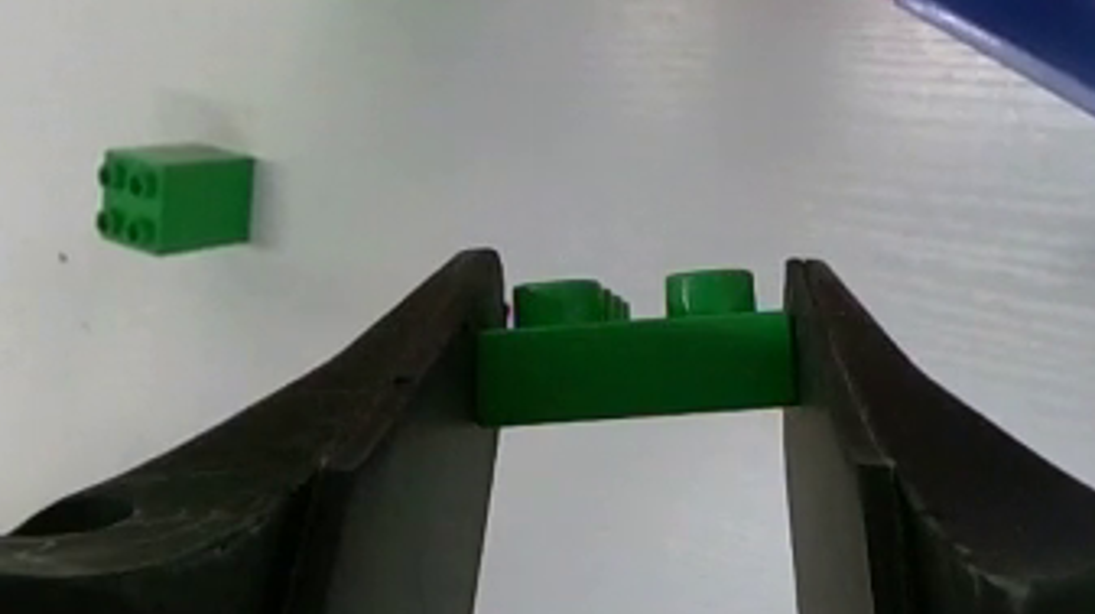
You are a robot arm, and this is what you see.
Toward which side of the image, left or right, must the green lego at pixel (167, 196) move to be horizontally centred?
right
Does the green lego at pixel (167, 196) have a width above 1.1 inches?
yes
